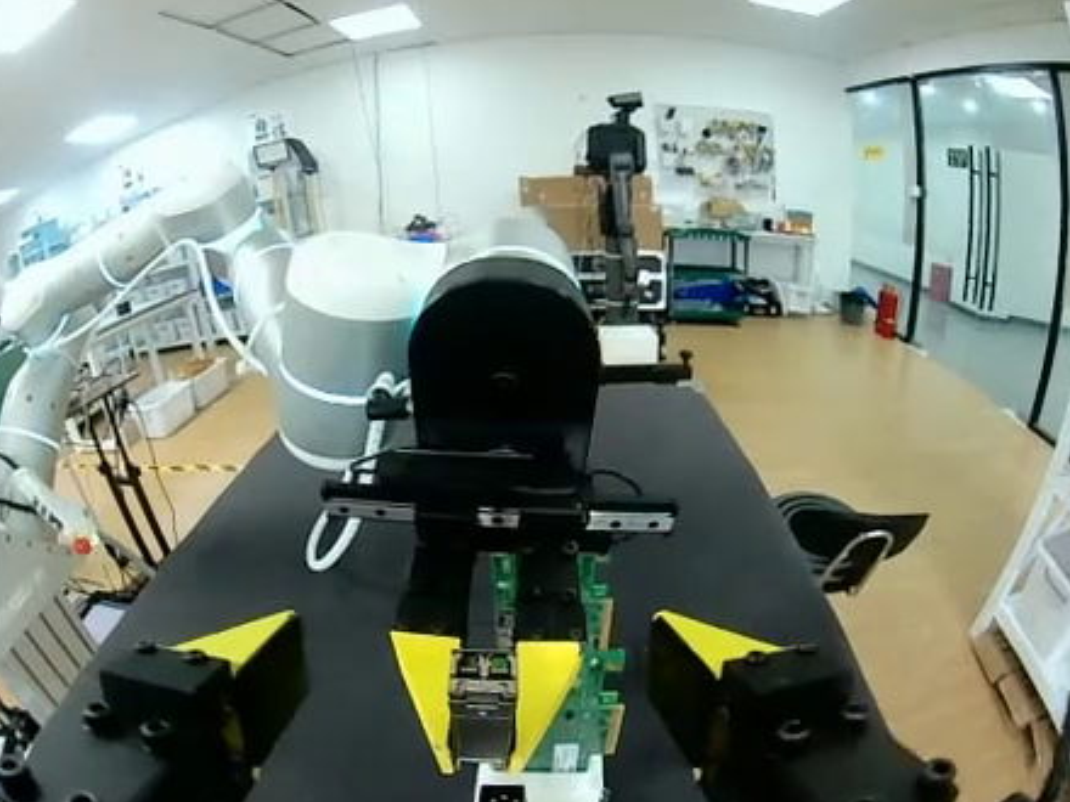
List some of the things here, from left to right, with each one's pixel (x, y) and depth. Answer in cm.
1. white storage bin: [164, 409], 274.3 cm
2. white storage bin: [212, 382], 320.6 cm
3. cardboard box: [555, 190], 350.8 cm
4. cardboard box: [577, 227], 360.0 cm
5. green circuit board: [587, 725], 22.6 cm
6. black chair: [842, 545], 76.5 cm
7. red fire extinguisher: [888, 302], 324.8 cm

